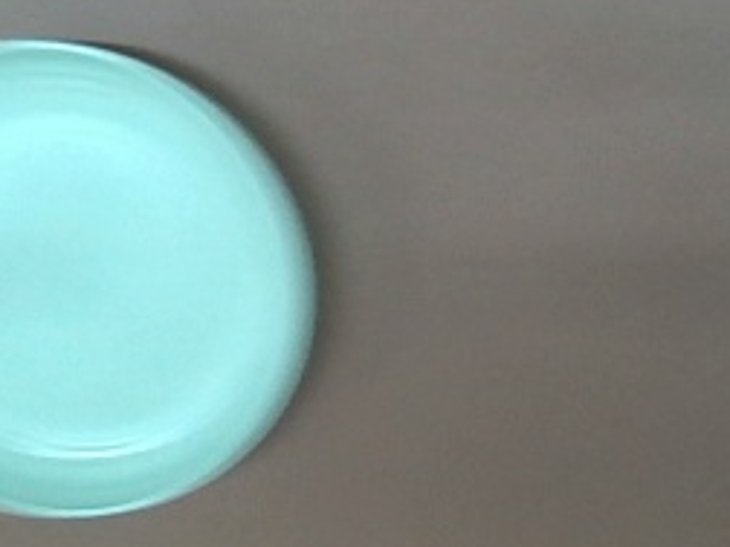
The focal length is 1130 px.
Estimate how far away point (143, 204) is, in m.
0.458
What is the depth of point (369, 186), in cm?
46.7
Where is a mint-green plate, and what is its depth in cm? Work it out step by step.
Position in the image: (50, 279)
Opposite edges: (49, 41), (49, 513)
Span in the image = 513 - 41 = 472 px
Real span ≈ 19.6 cm
Depth = focal length * real span / span in the image = 1130 * 19.6 / 472 = 46.9 cm
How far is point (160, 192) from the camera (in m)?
0.457
